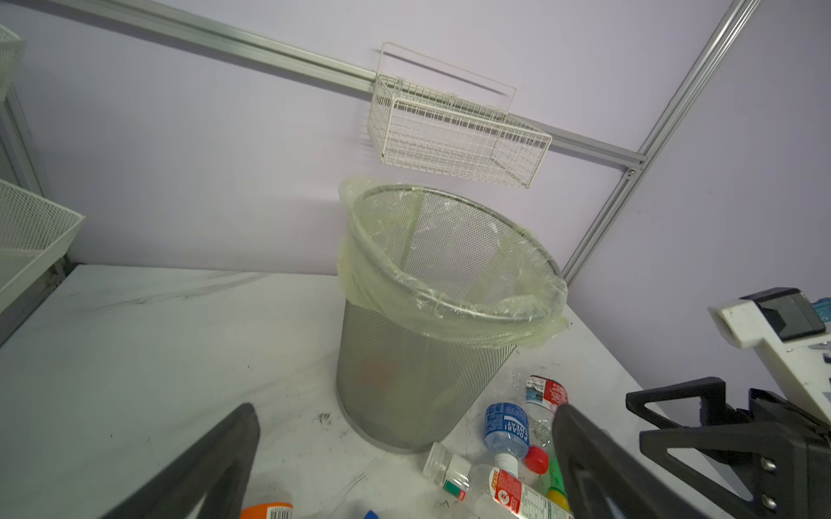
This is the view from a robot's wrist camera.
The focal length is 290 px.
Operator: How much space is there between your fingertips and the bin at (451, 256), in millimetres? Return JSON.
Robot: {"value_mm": 415}
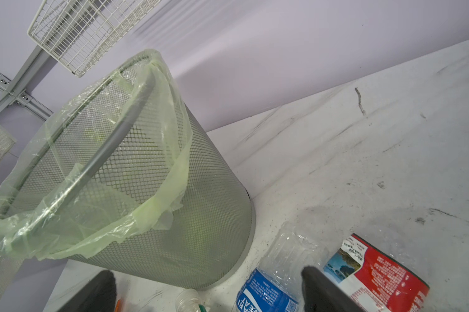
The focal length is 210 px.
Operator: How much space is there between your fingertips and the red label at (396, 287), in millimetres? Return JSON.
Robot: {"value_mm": 212}
